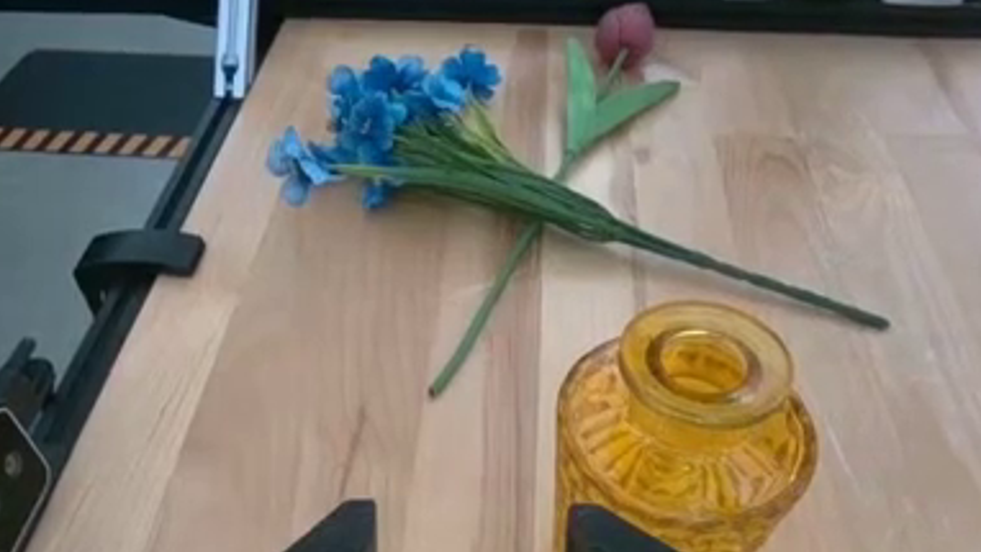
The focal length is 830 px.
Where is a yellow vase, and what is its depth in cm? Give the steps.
Position in the image: (684, 435)
Endpoints: (558, 414), (817, 454)
Size in pixels = sqrt((817 - 558)^2 + (454 - 414)^2) = 262 px
Physical size ≈ 7.1 cm
Distance = focal length * physical size / size in pixels = 830 * 7.1 / 262 = 22.5 cm
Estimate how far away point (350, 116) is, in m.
0.418
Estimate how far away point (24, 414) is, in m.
0.307
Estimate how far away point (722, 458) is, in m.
0.218
